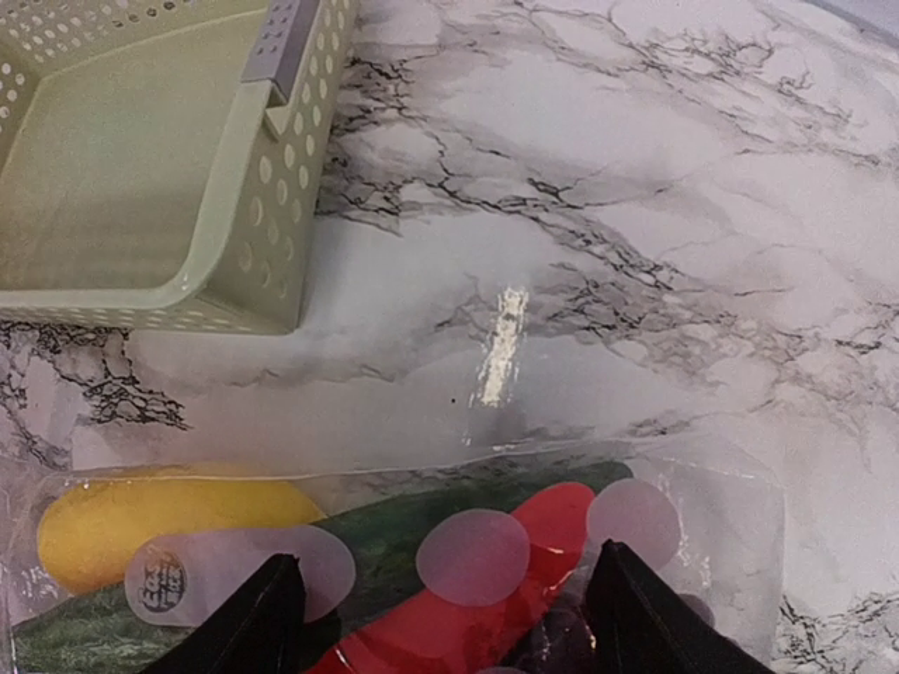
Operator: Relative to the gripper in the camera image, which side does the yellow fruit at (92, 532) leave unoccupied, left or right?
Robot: Right.
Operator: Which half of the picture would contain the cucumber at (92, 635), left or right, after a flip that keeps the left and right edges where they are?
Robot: Left.
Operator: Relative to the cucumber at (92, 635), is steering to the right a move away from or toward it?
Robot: Away from.
